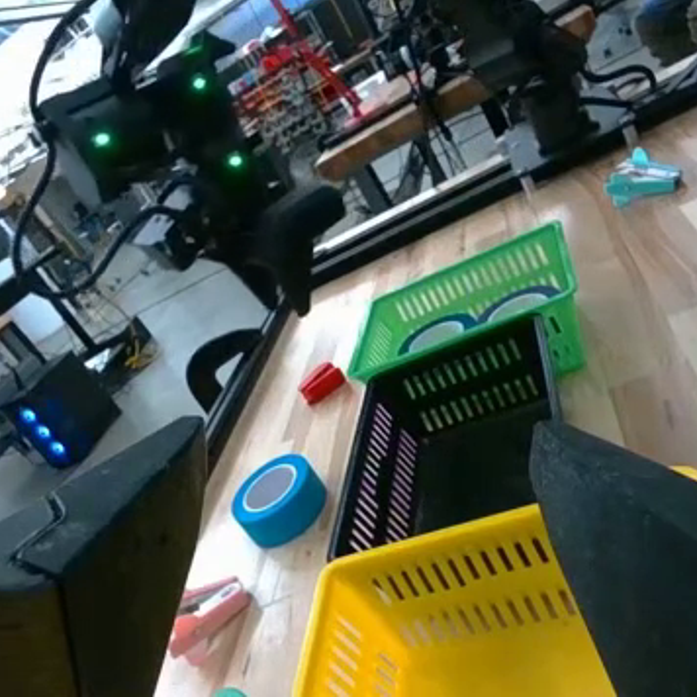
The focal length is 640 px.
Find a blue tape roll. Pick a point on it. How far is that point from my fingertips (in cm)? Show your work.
Where the fingertips would meet: pixel (377, 461), depth ≈ 11.0 cm
Blue tape roll: pixel (278, 500), depth ≈ 40.8 cm
Ahead = object depth - fingertip depth = 40.8 - 11.0 = 29.8 cm
Right of the fingertips ≈ -3.5 cm
Down from the fingertips ≈ 7.7 cm
Distance = √(ahead² + right² + down²) = √(29.8² + (-3.5)² + 7.7²) = 31.0 cm
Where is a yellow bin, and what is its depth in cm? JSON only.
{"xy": [451, 609], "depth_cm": 26.8}
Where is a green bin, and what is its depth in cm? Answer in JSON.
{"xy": [461, 308], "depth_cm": 48.5}
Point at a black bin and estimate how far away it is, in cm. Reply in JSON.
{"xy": [441, 412], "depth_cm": 40.4}
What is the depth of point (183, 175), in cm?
45.6
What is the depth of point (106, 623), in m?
0.069
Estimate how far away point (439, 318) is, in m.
0.493
